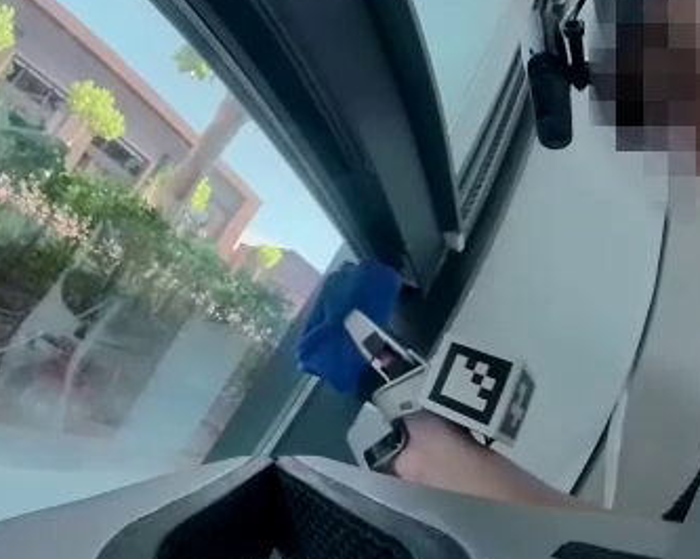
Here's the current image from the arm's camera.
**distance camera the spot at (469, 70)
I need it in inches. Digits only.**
19.2

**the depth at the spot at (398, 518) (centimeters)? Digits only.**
6.5

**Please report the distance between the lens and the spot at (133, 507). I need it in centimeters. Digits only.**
5.4

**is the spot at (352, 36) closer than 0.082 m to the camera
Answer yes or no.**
No

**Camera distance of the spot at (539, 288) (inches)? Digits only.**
17.5

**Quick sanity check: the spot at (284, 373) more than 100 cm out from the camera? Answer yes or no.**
No

